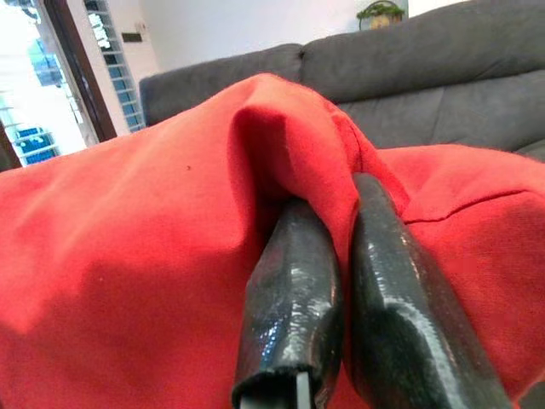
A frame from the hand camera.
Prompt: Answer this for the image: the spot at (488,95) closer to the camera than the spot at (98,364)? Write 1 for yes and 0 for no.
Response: 0

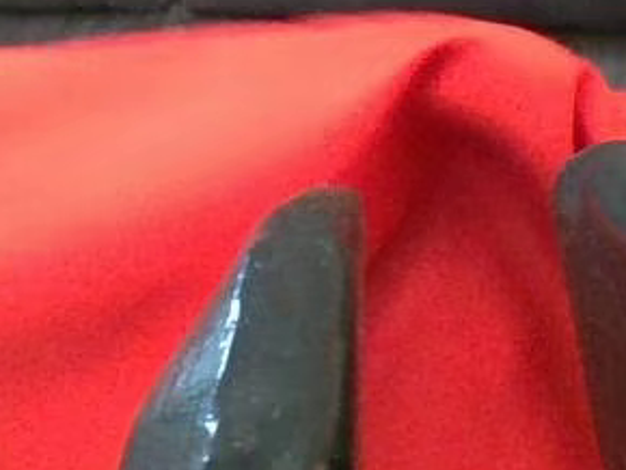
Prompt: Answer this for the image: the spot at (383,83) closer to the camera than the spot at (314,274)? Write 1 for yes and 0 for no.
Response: 0

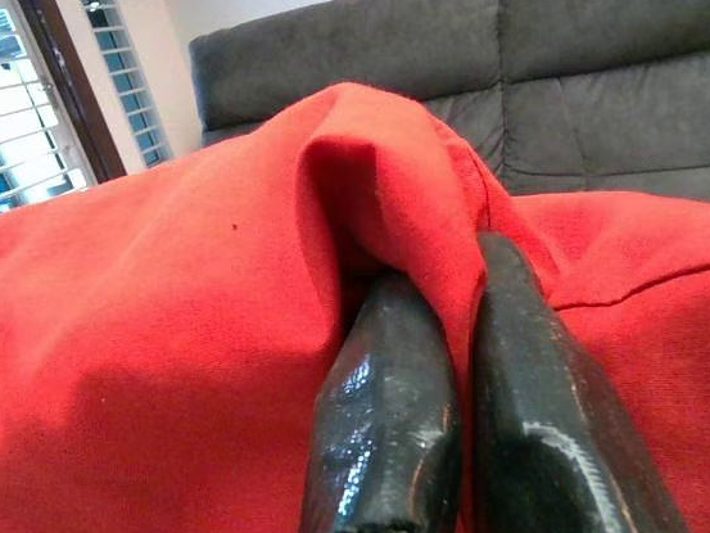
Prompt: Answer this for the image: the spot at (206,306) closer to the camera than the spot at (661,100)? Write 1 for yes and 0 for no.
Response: 1

